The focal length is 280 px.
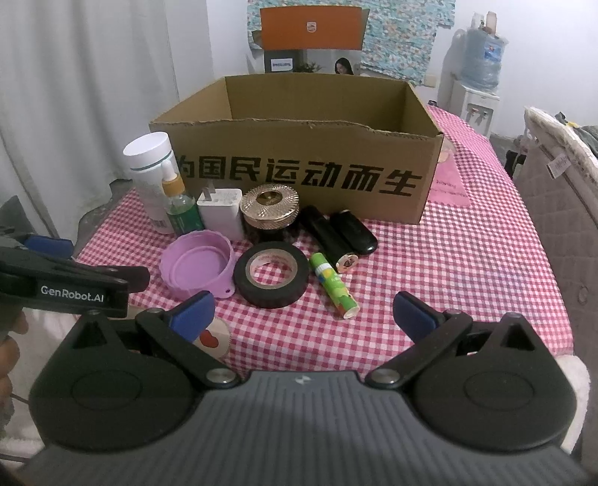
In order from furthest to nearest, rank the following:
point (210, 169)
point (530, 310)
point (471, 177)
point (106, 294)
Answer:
point (471, 177) > point (210, 169) > point (530, 310) > point (106, 294)

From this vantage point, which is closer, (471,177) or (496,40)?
(471,177)

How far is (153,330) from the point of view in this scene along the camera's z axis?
71mm

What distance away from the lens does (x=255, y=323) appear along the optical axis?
0.212m

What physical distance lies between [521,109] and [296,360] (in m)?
2.046

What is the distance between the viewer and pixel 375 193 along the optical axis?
279 mm

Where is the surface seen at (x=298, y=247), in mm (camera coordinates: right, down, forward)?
(-5, 13, 282)

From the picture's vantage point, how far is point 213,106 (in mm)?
413

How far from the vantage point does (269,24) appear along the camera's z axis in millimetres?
1013

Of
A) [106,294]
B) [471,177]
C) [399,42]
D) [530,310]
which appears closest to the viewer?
[106,294]

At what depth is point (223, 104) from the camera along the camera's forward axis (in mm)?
440

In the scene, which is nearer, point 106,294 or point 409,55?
point 106,294

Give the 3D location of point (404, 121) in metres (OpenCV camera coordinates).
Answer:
(0.162, -0.181, 0.402)

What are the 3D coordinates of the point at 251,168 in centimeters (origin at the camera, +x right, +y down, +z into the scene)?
(-5.5, -6.9, 28.3)

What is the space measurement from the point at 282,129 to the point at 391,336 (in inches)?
7.96

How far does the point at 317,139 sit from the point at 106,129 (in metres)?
1.286

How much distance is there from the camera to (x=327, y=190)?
28.8cm

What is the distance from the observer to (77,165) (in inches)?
36.81

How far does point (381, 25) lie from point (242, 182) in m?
1.698

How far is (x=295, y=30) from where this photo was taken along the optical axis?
102.1 cm

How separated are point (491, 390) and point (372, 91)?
1.468 ft

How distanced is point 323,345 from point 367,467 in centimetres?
16.5

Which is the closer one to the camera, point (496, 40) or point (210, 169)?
point (210, 169)
